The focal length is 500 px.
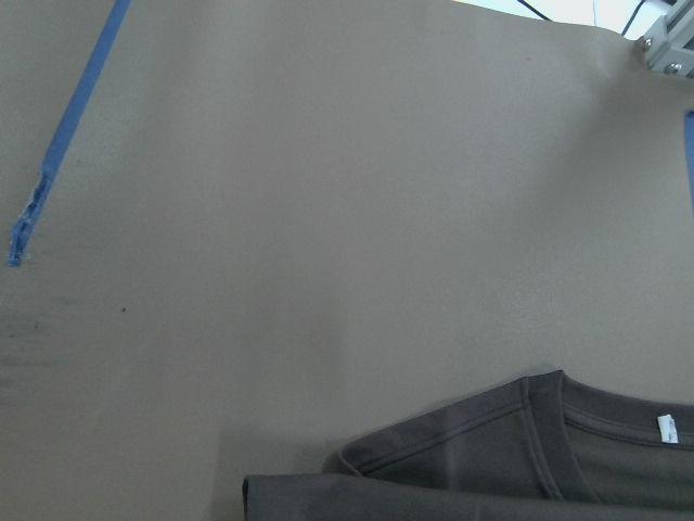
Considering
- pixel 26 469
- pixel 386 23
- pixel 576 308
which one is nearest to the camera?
pixel 26 469

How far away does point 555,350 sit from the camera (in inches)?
11.13

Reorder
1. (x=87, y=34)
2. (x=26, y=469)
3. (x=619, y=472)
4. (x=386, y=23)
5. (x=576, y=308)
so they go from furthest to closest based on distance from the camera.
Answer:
(x=386, y=23) → (x=87, y=34) → (x=576, y=308) → (x=619, y=472) → (x=26, y=469)

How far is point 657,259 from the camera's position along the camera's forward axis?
0.314 metres

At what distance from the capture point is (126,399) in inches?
9.58

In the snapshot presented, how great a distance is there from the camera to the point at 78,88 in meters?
0.304

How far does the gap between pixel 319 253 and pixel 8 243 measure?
16.4 cm

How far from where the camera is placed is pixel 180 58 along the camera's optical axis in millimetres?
323

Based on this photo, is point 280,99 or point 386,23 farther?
point 386,23

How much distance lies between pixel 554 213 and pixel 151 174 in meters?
0.245

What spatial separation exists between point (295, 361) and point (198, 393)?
50 mm

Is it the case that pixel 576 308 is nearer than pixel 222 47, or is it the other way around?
pixel 576 308

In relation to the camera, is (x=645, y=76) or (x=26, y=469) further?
(x=645, y=76)

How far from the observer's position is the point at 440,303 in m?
0.284

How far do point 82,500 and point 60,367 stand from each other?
6.3 centimetres

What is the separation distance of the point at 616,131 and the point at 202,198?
0.281 meters

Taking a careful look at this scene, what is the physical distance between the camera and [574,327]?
290 millimetres

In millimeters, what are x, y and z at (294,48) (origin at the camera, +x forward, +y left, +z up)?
(338, 36, 144)

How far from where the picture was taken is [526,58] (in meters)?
0.364

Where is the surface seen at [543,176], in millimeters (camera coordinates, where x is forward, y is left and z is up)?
(326, -127, 56)

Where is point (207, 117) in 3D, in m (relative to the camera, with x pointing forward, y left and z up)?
(0.309, 0.086, 0.089)

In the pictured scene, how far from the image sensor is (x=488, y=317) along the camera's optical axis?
11.21 inches

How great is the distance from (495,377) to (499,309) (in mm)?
39
